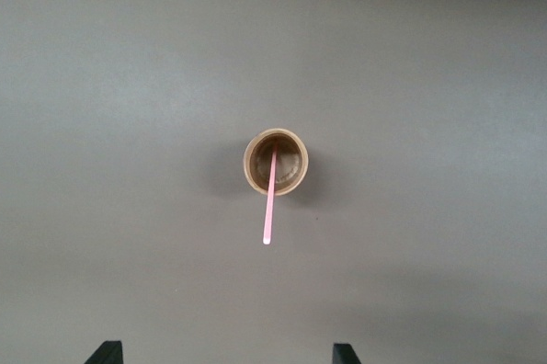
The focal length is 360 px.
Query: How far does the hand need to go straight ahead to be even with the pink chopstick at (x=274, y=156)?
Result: Close to 35.0 cm.
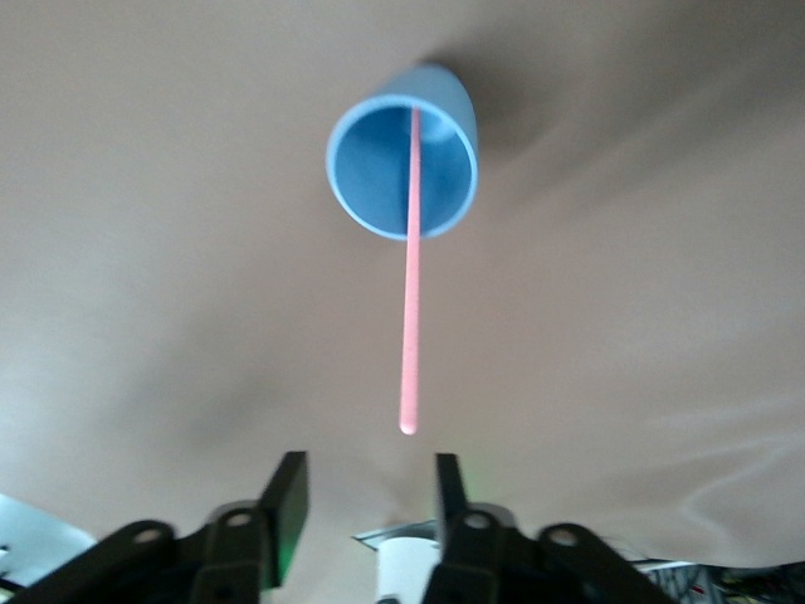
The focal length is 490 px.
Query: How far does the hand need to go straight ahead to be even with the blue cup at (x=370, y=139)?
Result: Close to 16.0 cm.
